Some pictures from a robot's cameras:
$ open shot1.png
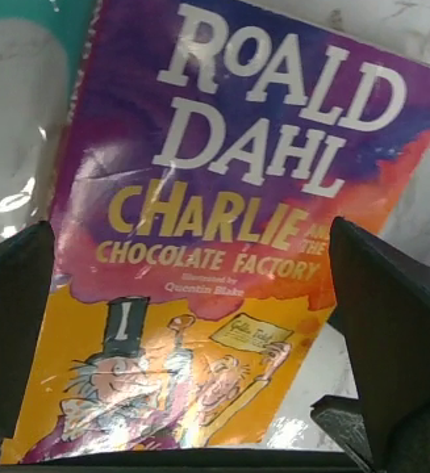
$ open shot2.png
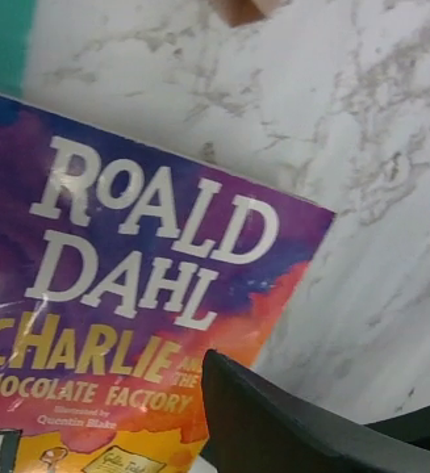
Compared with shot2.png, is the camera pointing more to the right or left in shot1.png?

left

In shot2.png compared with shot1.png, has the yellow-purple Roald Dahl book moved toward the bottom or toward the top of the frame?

toward the bottom

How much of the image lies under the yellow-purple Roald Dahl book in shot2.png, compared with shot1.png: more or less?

less

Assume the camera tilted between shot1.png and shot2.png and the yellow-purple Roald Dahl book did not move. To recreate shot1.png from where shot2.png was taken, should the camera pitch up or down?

down

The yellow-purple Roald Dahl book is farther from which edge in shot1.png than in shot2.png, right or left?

left

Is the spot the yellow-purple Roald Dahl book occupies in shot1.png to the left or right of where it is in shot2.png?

right

